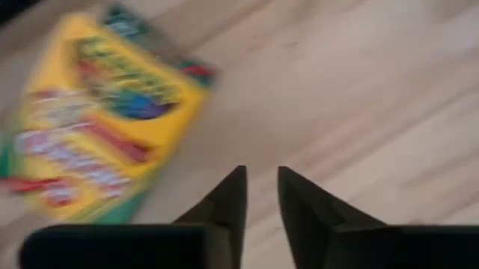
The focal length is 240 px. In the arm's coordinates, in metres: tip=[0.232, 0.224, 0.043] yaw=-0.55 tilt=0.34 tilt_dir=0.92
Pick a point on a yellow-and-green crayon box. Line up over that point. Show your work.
Yellow-and-green crayon box: at (97, 119)
Where the gripper would land: (255, 165)
Offset right in the picture ≈ -0.095 m
Offset up in the picture ≈ 0.029 m
Picture right, in the arm's axes = (cos(yaw), sin(yaw)) = (cos(-0.55), sin(-0.55)) = (0.853, -0.523)
Picture up, in the arm's axes = (-sin(yaw), cos(yaw)) = (0.523, 0.853)
Move = offset right × picture right + offset up × picture up = -0.095 × (0.853, -0.523) + 0.029 × (0.523, 0.853) = (-0.066, 0.074) m
Target = tip + move = (0.232, 0.224) + (-0.066, 0.074) = (0.166, 0.298) m
Length of the move = √((-0.066)² + 0.074²) = 0.099 m
Lined up to begin with (within 0.02 m)? 0.099 ≥ 0.02, so no
